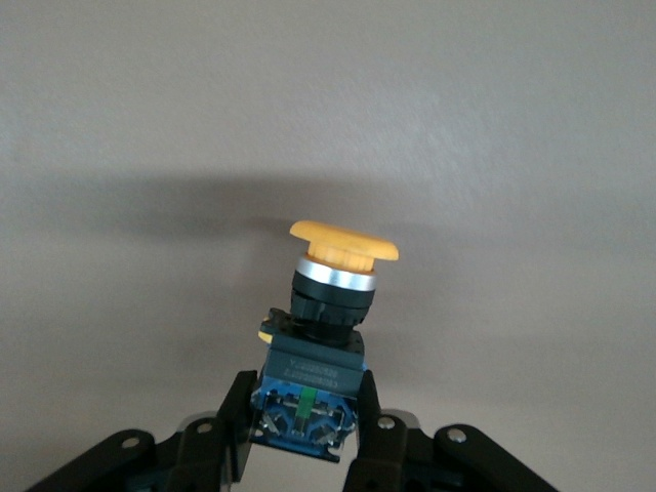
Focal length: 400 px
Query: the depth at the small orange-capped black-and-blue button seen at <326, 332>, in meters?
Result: About 0.135 meters from the camera.
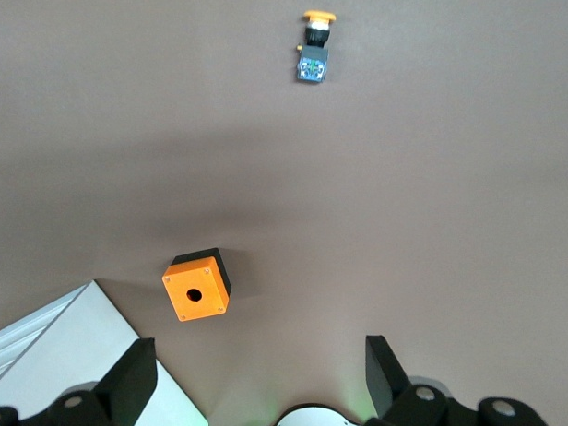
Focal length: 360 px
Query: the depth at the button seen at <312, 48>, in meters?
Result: About 0.425 meters from the camera.
